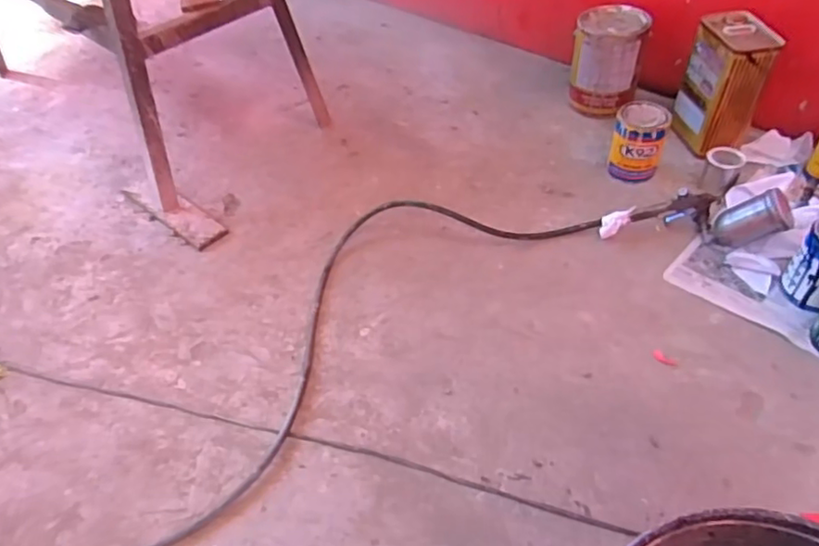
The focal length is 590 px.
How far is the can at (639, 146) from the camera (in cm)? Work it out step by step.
Edges: (648, 101), (627, 182)
Actual span ≈ 17.8 cm
Span in the image = √((648 − 627)² + (182 − 101)²) = 84 px
Distance from the camera = focal length × actual span / span in the image = 590 × 17.8 / 84 = 125.0 cm
